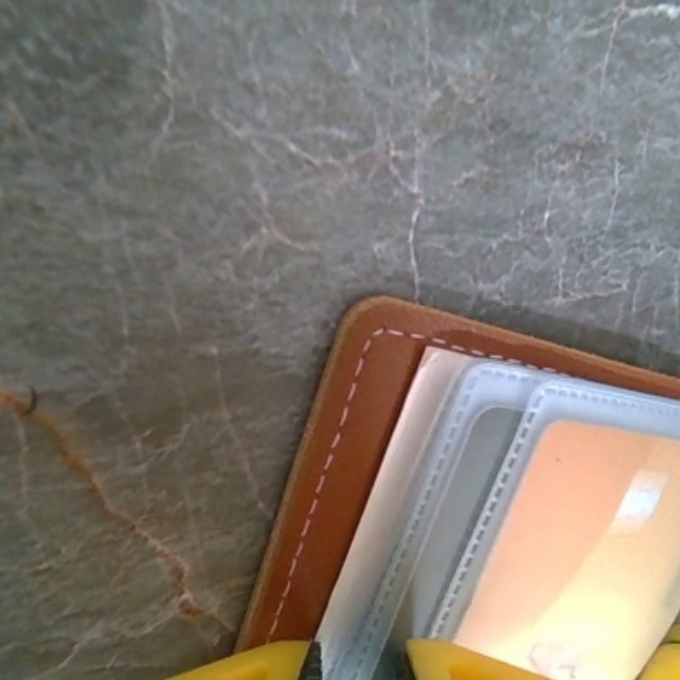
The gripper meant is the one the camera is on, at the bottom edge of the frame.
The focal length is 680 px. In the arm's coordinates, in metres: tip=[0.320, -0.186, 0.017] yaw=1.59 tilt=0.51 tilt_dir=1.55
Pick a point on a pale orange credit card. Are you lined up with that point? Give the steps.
Pale orange credit card: pixel (620, 512)
Spot straight below the gripper: (355, 670)
Offset right in the image ≈ 0.043 m
Offset up in the image ≈ 0.013 m
Image right, in the arm's axes = (cos(yaw), sin(yaw)) = (cos(1.59), sin(1.59)) = (-0.019, 1.000)
Image up, in the arm's axes = (-sin(yaw), cos(yaw)) = (-1.000, -0.019)
Move = offset right · image right + offset up · image up = 0.043 · (-0.019, 1.000) + 0.013 · (-1.000, -0.019) = (-0.014, 0.043) m
New position = tip + move = (0.320, -0.186) + (-0.014, 0.043) = (0.306, -0.143) m
Distance to move = √((-0.014)² + 0.043²) = 0.045 m
Lined up (within 0.02 m)? 0.045 ≥ 0.02, so no
